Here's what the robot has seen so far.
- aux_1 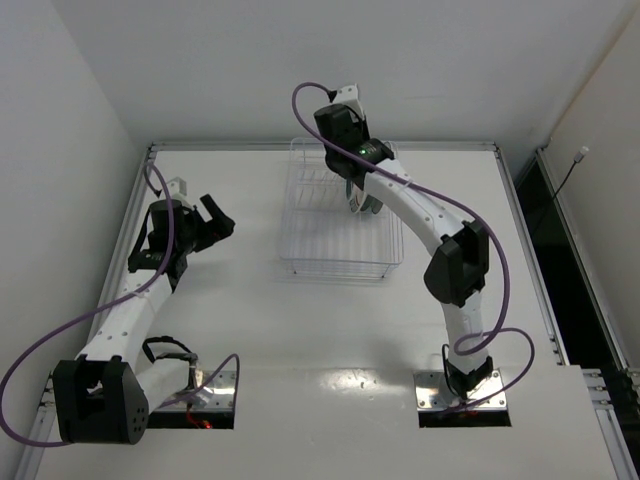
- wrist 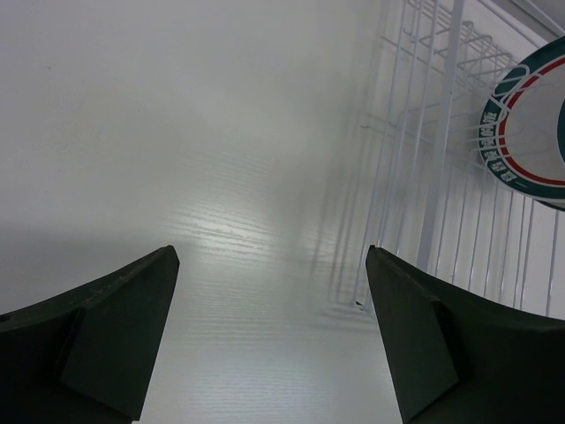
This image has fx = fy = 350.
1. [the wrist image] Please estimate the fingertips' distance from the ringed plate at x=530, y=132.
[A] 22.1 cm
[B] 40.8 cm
[B] 40.8 cm
